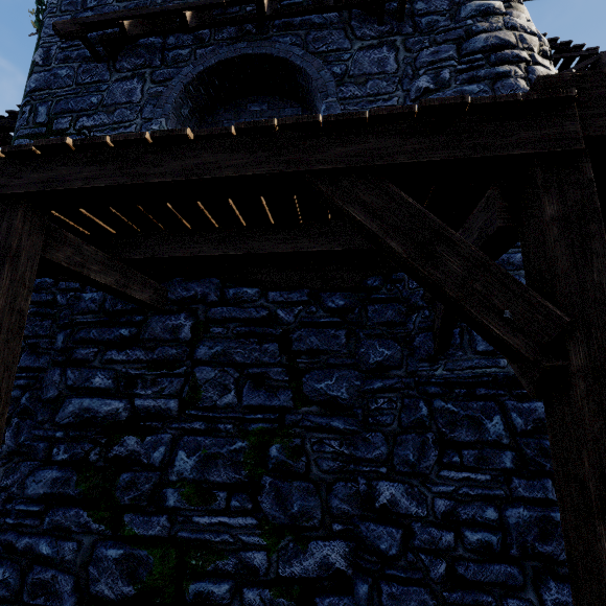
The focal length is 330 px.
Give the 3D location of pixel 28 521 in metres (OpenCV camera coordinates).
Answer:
(-3.26, 2.61, 3.82)

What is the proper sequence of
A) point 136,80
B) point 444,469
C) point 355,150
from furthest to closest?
point 136,80
point 444,469
point 355,150

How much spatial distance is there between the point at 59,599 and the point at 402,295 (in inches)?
207

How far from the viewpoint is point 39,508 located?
386cm

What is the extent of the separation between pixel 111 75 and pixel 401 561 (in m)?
9.22

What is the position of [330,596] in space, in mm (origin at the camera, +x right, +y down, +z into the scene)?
(279, 2997, 3347)

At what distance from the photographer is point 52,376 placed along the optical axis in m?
4.61

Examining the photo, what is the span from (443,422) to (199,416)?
296 cm

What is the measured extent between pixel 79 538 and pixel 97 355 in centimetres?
220

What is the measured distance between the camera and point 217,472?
3.88 metres

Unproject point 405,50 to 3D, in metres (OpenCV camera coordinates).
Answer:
(1.76, -4.33, 5.93)

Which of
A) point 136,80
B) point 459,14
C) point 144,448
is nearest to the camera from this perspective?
point 144,448

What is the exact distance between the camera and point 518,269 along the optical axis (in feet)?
13.0

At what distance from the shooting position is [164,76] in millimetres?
6478

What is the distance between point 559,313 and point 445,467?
254 centimetres

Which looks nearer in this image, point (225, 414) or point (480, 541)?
point (480, 541)

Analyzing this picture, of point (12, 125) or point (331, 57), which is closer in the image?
point (331, 57)

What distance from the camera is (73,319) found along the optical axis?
495cm

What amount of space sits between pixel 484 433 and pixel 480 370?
2.27 ft

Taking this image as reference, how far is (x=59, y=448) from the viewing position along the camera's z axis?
4120mm

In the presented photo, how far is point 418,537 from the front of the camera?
3388 millimetres

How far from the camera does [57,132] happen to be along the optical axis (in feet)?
21.2

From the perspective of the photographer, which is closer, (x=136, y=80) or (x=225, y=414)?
(x=225, y=414)
